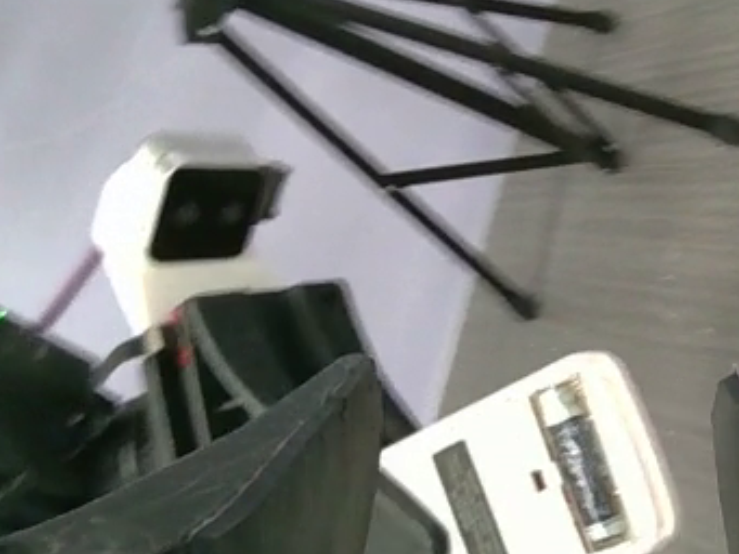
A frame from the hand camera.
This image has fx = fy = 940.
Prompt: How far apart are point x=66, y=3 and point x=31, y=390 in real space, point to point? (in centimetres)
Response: I'd say 45.5cm.

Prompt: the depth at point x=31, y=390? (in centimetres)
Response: Around 37.8cm.

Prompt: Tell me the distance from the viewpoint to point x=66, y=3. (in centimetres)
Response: I'd estimate 75.0cm.

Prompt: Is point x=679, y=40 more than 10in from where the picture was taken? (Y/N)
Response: Y

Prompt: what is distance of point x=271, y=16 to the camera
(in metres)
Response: The depth is 0.542m.

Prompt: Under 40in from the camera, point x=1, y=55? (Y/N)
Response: Y

